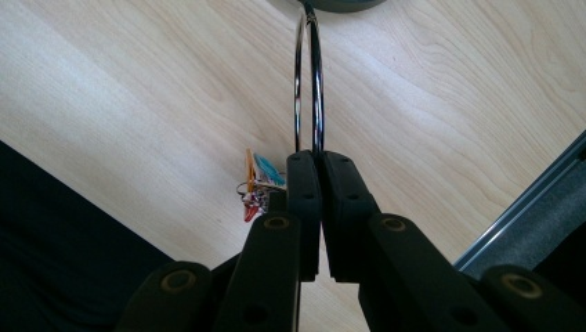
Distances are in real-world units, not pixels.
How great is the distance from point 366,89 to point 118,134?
20.8 cm

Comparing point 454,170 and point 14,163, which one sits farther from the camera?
point 454,170

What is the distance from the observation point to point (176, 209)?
0.258 meters

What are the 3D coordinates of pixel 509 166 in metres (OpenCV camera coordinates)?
(0.212, 0.001, 0.292)

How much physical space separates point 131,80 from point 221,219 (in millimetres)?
133

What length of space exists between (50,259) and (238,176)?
6.87 inches

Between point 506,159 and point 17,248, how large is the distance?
0.446 m

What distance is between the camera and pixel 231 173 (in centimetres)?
25.7

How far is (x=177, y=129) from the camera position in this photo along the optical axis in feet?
0.800

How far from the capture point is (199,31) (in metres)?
0.230

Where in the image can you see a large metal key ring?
(308, 76)

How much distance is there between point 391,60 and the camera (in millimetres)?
254

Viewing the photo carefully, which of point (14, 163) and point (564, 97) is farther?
point (564, 97)

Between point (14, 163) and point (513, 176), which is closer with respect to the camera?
point (14, 163)

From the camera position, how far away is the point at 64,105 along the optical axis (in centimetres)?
23.0

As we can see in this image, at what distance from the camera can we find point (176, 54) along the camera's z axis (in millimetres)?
232

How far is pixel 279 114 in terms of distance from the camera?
0.252m

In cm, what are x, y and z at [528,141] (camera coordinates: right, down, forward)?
(22.9, -2.3, 28.9)
